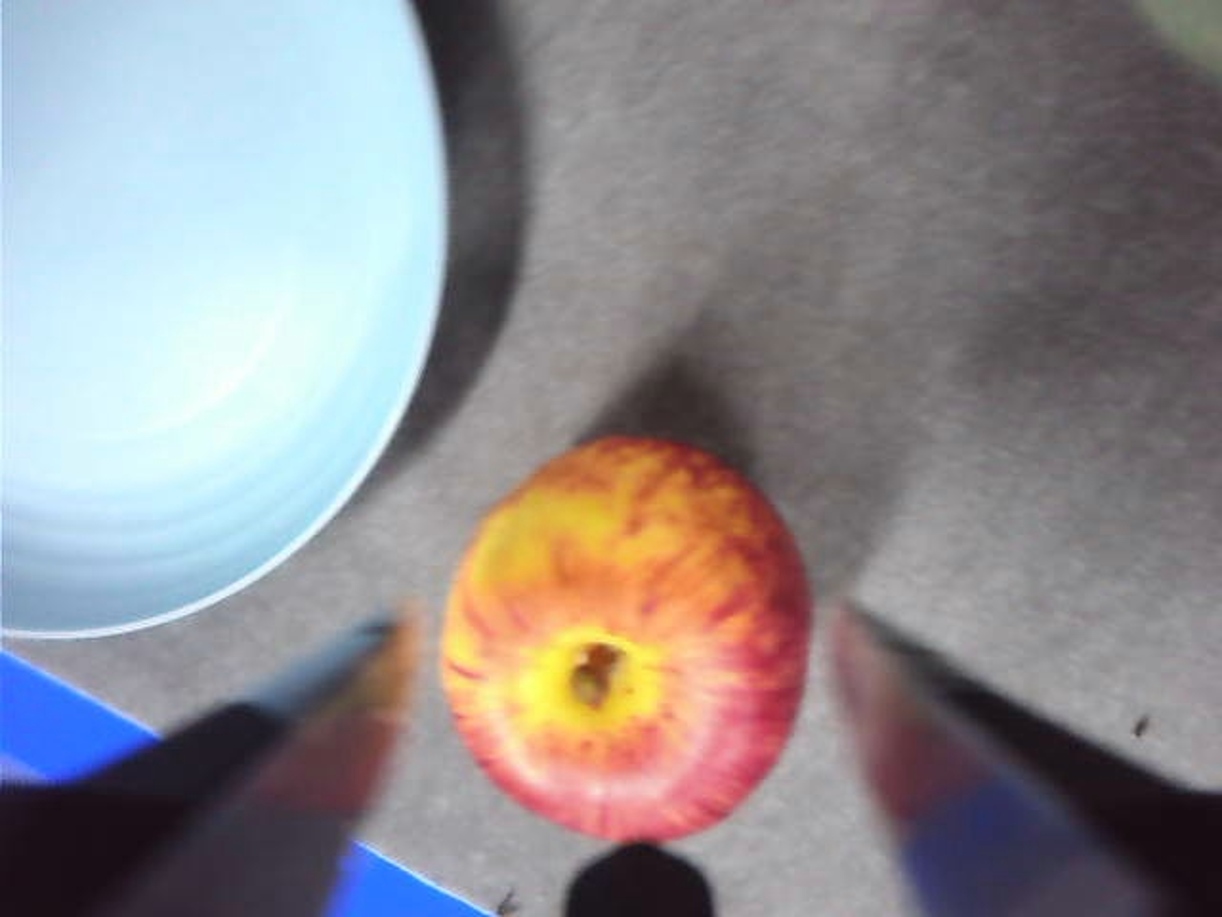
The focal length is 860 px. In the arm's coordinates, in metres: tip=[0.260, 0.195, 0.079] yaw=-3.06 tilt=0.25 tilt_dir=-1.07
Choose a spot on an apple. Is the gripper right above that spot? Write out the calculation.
Apple: pixel (629, 637)
Going straight down, the gripper lands at: (625, 622)
Error right in the picture: about 0.001 m
Error up in the picture: about -0.002 m
Picture right, in the arm's axes = (cos(yaw), sin(yaw)) = (cos(-3.06), sin(-3.06)) = (-0.997, -0.082)
Picture up, in the arm's axes = (-sin(yaw), cos(yaw)) = (0.082, -0.997)
Move = error right * picture right + error up * picture up = 0.001 * (-0.997, -0.082) + (-0.002) * (0.082, -0.997) = (-0.001, 0.002) m
Target = tip + move = (0.260, 0.195) + (-0.001, 0.002) = (0.259, 0.197) m
Distance to move = sqrt((-0.001)^2 + 0.002^2) = 0.002 m
Lined up (within 0.02 m)? 0.002 < 0.02, so yes
